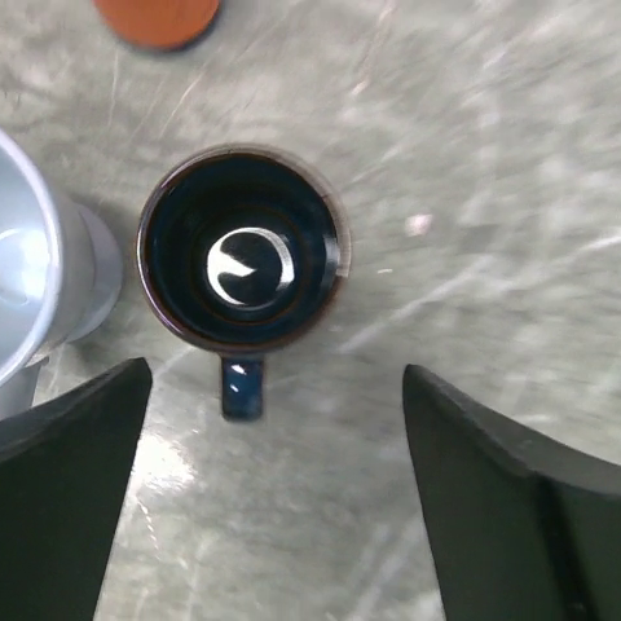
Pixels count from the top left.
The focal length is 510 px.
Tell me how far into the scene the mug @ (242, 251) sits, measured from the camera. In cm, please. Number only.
22.1

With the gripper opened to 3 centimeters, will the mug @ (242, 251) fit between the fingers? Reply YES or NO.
NO

